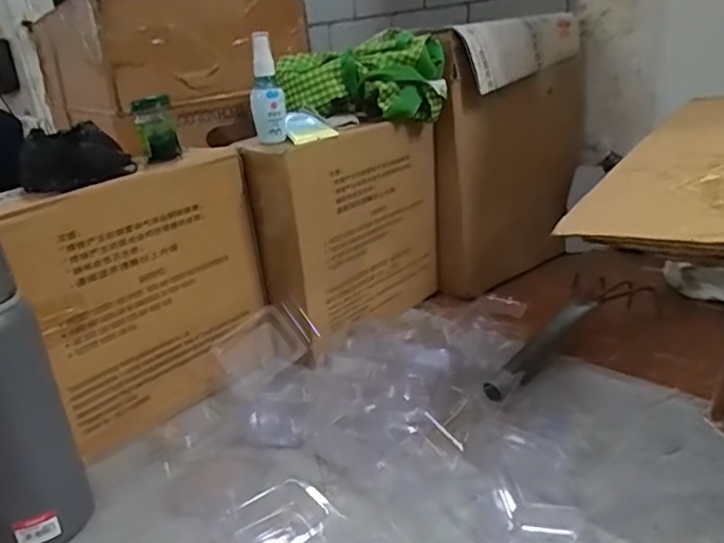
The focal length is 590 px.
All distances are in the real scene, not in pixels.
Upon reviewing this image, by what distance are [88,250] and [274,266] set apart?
0.21 metres

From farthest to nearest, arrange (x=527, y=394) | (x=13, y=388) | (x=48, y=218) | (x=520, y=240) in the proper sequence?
(x=520, y=240) → (x=527, y=394) → (x=48, y=218) → (x=13, y=388)

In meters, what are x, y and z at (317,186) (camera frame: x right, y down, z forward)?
(-0.052, -0.098, 0.686)

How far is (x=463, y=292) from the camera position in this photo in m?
0.92

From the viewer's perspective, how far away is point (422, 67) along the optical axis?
2.502ft

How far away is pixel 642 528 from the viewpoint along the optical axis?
18.74 inches

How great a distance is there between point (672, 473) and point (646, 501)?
0.05 meters

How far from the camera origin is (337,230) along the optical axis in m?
0.73

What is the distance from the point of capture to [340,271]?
0.76m

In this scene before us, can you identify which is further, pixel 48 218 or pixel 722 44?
pixel 722 44

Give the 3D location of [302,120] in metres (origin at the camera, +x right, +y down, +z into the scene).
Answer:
(-0.074, -0.187, 0.732)

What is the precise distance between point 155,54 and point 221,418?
498 millimetres

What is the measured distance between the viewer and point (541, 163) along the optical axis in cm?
97.0

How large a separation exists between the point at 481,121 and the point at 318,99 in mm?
242

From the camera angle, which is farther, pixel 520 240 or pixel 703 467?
pixel 520 240

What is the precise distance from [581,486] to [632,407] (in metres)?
0.13

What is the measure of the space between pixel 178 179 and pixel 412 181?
33.5cm

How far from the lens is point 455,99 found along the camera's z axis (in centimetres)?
81.7

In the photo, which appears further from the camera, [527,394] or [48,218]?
[527,394]

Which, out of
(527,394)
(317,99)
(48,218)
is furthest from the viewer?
(317,99)

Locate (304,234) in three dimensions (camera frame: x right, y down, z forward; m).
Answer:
(-0.067, -0.043, 0.693)

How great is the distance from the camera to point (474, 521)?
49.1cm

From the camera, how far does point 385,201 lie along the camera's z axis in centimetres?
79.7
